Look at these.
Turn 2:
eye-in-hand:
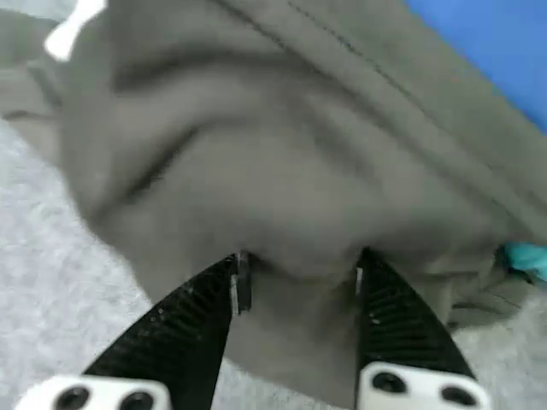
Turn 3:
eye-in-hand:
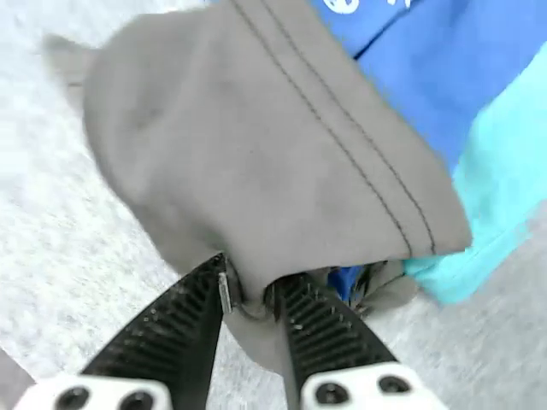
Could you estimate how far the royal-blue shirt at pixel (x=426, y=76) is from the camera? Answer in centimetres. 18.1 cm
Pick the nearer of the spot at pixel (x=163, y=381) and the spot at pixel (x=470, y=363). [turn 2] the spot at pixel (x=163, y=381)
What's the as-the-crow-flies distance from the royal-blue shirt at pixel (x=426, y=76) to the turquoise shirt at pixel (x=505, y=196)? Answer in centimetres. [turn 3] 8.7 cm
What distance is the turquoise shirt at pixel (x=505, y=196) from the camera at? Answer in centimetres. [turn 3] 21.5 cm
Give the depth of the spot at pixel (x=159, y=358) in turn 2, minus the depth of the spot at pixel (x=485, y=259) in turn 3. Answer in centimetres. -13.0 cm
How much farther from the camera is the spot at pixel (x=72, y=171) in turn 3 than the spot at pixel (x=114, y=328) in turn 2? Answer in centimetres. 5.7 cm
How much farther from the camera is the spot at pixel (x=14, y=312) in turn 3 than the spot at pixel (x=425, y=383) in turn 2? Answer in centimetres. 19.5 cm
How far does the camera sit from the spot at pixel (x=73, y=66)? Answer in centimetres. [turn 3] 23.1 cm
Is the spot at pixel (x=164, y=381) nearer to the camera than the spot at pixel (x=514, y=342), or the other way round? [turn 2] the spot at pixel (x=164, y=381)
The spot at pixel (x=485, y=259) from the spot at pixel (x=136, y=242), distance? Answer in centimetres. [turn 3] 20.9 cm
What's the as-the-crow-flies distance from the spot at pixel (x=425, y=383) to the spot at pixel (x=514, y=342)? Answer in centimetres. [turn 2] 12.8 cm
